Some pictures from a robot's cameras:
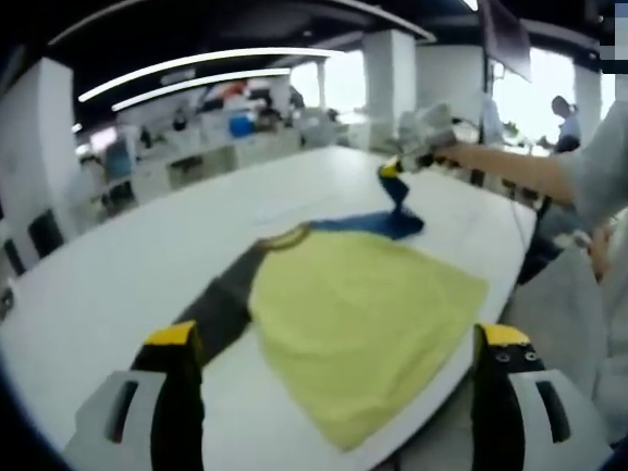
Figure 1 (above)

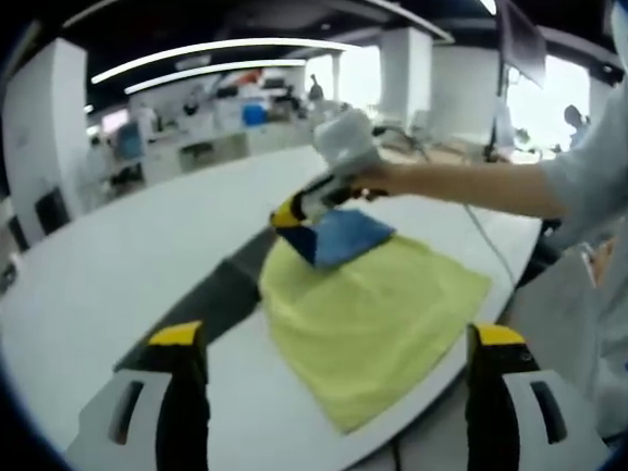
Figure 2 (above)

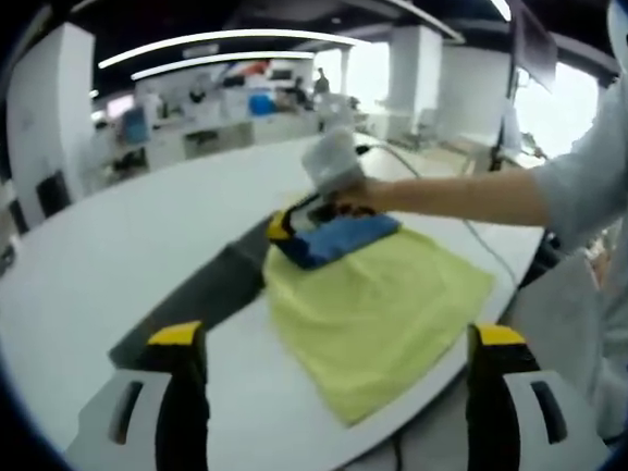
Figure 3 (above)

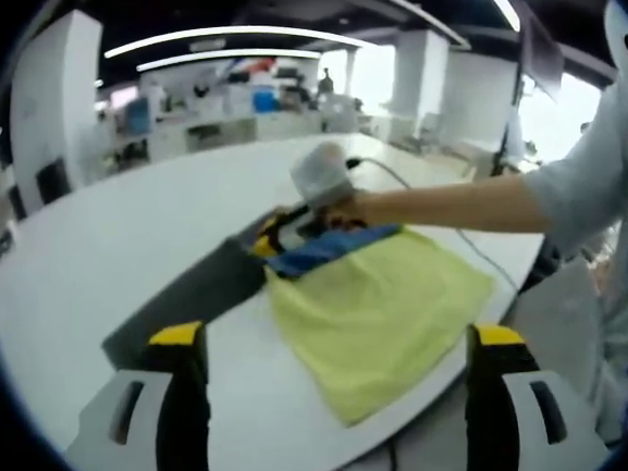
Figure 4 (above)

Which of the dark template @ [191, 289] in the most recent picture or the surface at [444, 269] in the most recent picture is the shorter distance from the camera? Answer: the dark template @ [191, 289] in the most recent picture
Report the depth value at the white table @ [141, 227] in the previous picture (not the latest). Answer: about 50.8 cm
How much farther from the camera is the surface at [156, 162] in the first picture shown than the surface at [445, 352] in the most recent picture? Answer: 164.4 cm
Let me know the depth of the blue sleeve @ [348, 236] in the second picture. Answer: about 49.9 cm
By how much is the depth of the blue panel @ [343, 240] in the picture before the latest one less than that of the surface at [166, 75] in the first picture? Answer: 345.7 cm
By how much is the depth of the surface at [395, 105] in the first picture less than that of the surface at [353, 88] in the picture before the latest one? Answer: 124.9 cm
